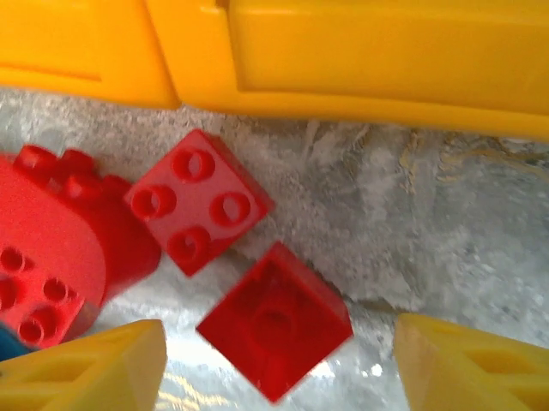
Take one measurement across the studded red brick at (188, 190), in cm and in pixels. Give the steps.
True size ≈ 3.1 cm
Opposite edges: (161, 159), (233, 242)
Size in the image = √((233 − 161)² + (242 − 159)²) = 110 px
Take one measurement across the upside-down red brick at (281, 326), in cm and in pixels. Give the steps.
True size ≈ 3.1 cm
Opposite edges: (238, 284), (319, 362)
Size in the image = √((319 − 238)² + (362 − 284)²) = 112 px
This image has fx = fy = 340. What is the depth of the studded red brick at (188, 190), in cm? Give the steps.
Distance from the camera = focal length × true size ÷ size in the image = 340 × 3.1 ÷ 110 = 9.6 cm
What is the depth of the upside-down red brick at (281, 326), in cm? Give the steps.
Distance from the camera = focal length × true size ÷ size in the image = 340 × 3.1 ÷ 112 = 9.4 cm
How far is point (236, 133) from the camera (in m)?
0.111
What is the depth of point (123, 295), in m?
0.122
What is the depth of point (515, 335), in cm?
10.7
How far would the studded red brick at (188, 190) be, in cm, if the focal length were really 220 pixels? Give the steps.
Distance from the camera = focal length × true size ÷ size in the image = 220 × 3.1 ÷ 110 = 6.2 cm
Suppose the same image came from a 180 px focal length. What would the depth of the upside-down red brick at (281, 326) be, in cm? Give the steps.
Distance from the camera = focal length × true size ÷ size in the image = 180 × 3.1 ÷ 112 = 5.0 cm
